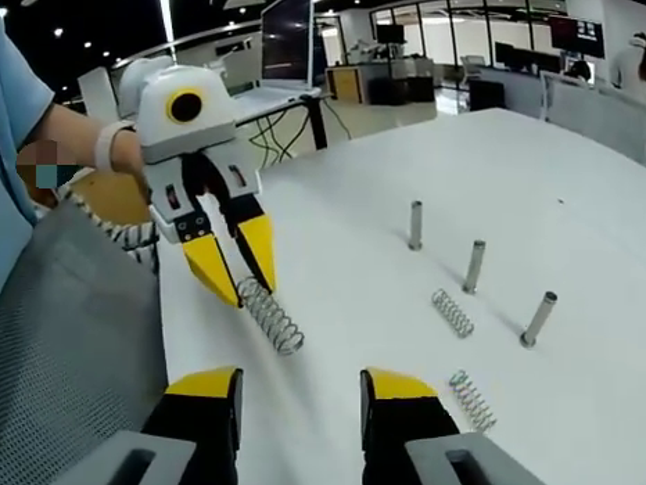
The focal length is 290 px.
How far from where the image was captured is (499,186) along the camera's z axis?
0.428 metres

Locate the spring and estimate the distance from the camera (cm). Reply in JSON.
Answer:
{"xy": [272, 316], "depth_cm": 15.0}

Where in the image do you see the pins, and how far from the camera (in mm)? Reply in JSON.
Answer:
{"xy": [476, 266], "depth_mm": 248}

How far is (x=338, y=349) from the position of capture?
9.45 inches

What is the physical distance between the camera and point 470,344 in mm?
220

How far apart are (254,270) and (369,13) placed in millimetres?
6863

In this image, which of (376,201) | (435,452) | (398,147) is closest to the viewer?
(435,452)

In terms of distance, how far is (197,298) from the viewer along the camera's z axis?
0.314m

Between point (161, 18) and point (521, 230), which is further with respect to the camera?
point (161, 18)

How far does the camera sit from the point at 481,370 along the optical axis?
19.7 centimetres

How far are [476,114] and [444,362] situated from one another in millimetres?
916

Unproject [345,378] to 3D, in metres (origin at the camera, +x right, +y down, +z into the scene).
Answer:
(0.020, 0.108, 0.216)

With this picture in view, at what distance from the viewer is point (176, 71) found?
0.163m

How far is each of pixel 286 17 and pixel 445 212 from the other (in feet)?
1.774

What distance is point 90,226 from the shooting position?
0.937 feet

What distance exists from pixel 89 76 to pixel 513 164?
6657 millimetres

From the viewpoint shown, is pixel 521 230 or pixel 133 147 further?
pixel 521 230

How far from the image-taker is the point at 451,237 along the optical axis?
34.1cm

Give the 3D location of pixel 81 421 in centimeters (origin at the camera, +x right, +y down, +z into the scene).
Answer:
(-17.8, 13.8, 13.3)
